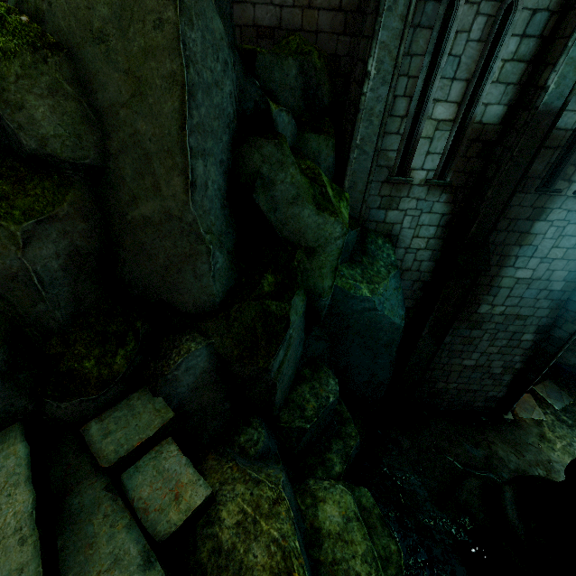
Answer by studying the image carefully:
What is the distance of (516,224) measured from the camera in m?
7.26

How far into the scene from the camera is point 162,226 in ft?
10.8

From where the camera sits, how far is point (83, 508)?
2.73 meters

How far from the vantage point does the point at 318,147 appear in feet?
18.2

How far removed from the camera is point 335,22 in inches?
224

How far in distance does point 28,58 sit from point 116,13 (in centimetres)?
89

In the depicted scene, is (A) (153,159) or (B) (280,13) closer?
(A) (153,159)

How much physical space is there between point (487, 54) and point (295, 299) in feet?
19.2

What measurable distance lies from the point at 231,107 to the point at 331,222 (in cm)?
207

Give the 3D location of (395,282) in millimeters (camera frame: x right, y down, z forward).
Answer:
(2612, -143, 7005)

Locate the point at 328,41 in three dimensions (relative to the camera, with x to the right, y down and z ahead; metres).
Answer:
(0.81, -5.00, 5.87)

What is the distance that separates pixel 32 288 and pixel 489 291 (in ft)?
33.1

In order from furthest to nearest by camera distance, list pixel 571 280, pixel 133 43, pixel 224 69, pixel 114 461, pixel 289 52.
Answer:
pixel 571 280 > pixel 289 52 > pixel 224 69 > pixel 114 461 > pixel 133 43

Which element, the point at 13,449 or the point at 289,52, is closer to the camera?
the point at 13,449

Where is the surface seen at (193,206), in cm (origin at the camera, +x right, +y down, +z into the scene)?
(-105, -91, 321)

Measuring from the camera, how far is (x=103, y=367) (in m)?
3.35

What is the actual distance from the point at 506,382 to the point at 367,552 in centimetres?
982

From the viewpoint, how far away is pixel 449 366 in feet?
33.7

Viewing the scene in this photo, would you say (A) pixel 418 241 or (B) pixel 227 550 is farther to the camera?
(A) pixel 418 241

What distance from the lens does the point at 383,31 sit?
459 cm

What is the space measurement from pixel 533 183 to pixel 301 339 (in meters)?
6.51

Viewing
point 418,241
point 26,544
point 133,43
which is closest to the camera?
point 26,544

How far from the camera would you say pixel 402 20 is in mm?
4497
